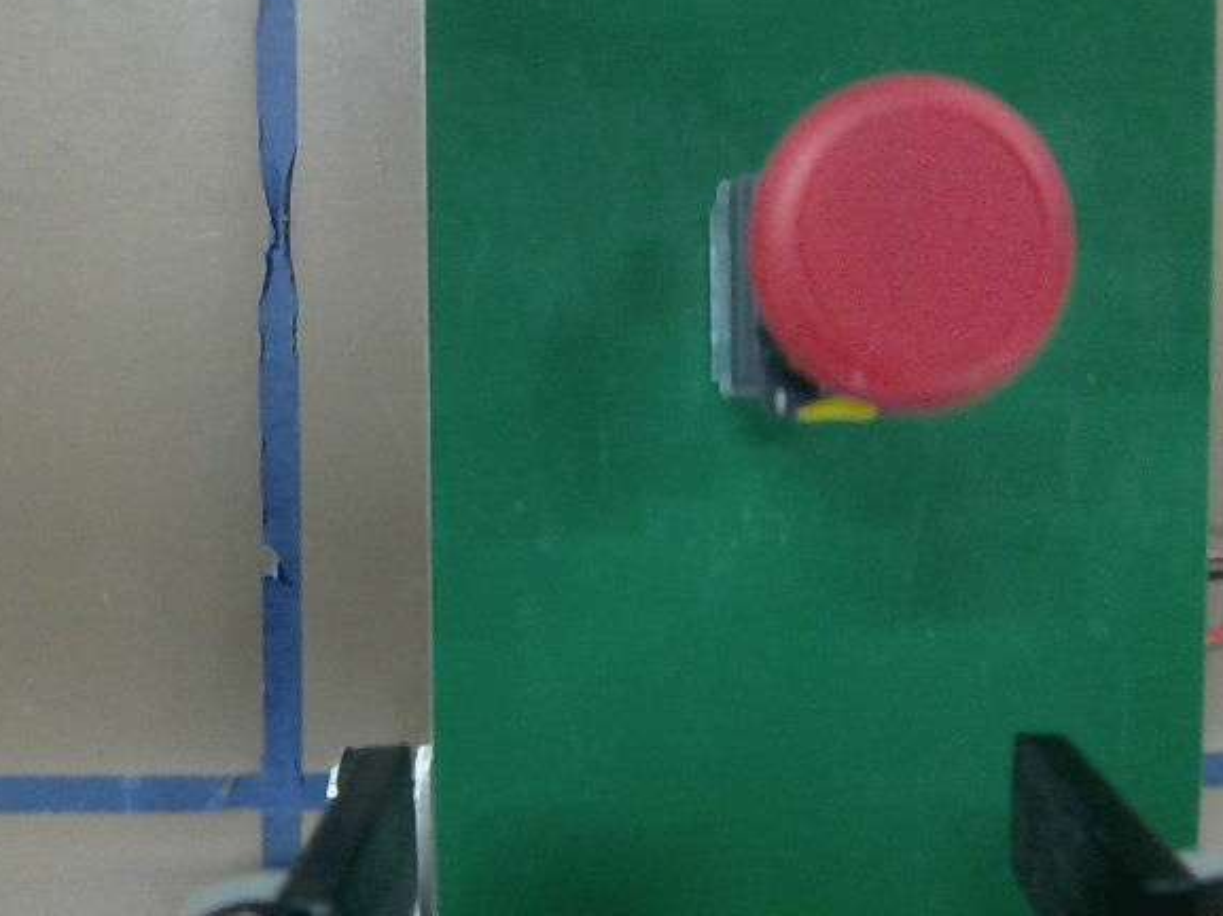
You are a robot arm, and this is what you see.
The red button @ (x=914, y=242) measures 4.4 centimeters across.
